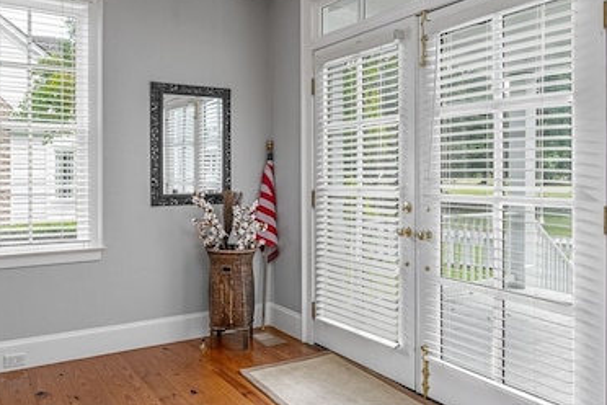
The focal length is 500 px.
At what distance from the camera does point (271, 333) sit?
408 cm

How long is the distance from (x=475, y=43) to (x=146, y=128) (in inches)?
88.4

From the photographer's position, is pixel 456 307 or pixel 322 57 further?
pixel 322 57

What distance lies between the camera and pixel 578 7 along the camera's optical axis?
225 centimetres

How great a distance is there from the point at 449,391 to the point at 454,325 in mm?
367

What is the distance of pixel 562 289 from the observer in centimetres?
239

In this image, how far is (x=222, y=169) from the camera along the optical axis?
13.1 feet

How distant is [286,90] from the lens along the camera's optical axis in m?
4.02

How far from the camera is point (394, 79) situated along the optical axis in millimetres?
3105

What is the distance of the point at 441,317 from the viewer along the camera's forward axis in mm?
2916

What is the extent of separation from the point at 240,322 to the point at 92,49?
223 centimetres

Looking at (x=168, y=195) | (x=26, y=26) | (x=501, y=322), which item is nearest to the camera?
(x=501, y=322)

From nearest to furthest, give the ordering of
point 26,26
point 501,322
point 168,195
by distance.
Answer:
point 501,322
point 26,26
point 168,195

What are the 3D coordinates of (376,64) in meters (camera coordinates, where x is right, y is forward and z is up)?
(0.44, 3.23, 0.87)

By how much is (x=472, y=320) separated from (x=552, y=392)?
461 millimetres

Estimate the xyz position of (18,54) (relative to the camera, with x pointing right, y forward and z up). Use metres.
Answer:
(-1.87, 3.06, 0.97)

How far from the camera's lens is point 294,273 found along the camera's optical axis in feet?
13.2

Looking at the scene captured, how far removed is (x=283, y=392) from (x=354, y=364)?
0.65 m

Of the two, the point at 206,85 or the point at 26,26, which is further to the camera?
the point at 206,85

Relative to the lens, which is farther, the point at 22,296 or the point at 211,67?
the point at 211,67

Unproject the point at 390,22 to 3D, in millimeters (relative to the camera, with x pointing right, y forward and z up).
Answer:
(519, 3124, 1105)

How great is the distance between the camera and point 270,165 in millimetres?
4122

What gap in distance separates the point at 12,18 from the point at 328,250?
8.73 ft
